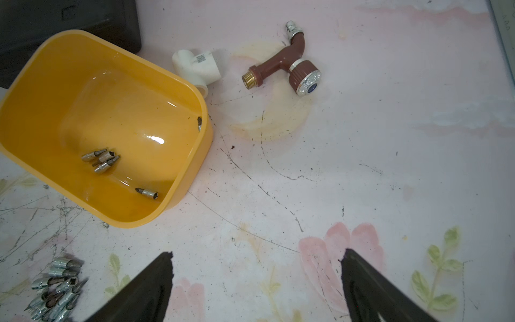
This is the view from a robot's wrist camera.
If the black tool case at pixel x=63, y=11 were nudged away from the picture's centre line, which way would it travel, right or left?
left
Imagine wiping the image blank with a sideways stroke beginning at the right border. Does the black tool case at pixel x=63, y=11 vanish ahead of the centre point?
no
